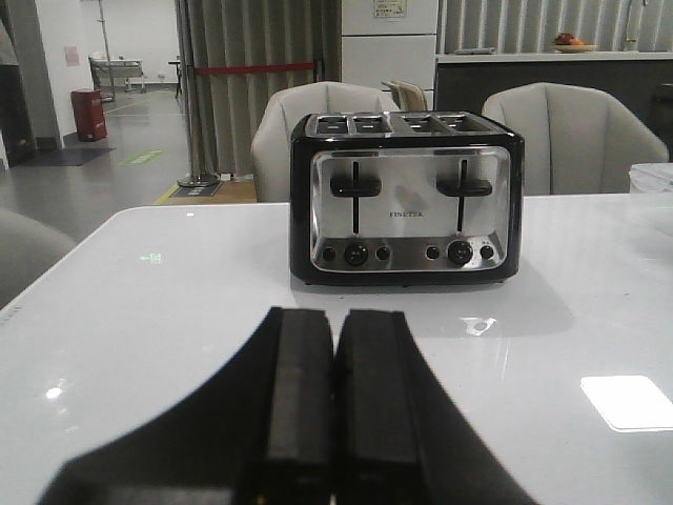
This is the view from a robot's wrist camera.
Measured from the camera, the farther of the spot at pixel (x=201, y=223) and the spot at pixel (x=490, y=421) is the spot at pixel (x=201, y=223).
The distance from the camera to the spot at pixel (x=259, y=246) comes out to 72.9cm.
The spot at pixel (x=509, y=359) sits 45.7cm from the camera.
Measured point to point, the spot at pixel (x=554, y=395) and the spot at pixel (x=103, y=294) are 47.7cm apart.
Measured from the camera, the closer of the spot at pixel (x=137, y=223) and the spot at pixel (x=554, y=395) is the spot at pixel (x=554, y=395).
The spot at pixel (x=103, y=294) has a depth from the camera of 59.1cm.
